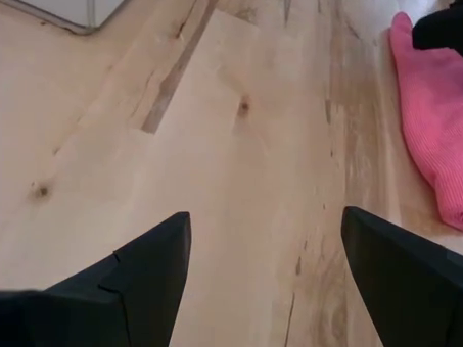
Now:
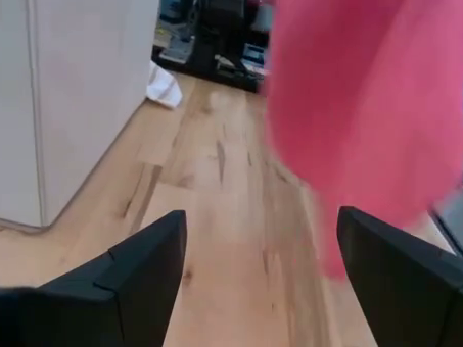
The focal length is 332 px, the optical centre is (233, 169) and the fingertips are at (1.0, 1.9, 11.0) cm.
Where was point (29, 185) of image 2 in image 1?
out of view
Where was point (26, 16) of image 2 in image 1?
out of view
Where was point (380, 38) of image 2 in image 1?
out of view
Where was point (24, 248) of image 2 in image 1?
[68, 48]
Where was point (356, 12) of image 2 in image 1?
out of view
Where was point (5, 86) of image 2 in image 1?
out of view
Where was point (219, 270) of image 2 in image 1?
[277, 109]
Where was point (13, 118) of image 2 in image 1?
out of view
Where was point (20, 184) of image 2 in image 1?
out of view
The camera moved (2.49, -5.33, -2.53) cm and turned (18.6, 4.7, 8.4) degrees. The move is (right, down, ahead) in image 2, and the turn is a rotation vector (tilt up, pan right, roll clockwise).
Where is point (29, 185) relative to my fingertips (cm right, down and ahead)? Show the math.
Same point in image 1: out of view, so can't triangulate
Depth by eye ~ 24.8 cm
Right of the camera ~ -15.4 cm
Down from the camera ~ 1.2 cm
Offset = (right, down, depth) - fingertips = (-15.4, 1.2, 24.8) - (1.0, 1.9, 11.0) = (-16.4, -0.7, 13.8) cm
Is that point where the fingertips would close? no
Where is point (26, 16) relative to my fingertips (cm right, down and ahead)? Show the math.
Same point in image 1: out of view, so can't triangulate
Depth by eye ~ 18.0 cm
Right of the camera ~ -11.4 cm
Down from the camera ~ -8.4 cm
Offset = (right, down, depth) - fingertips = (-11.4, -8.4, 18.0) - (1.0, 1.9, 11.0) = (-12.4, -10.3, 7.0) cm
Is that point where the fingertips would close? no
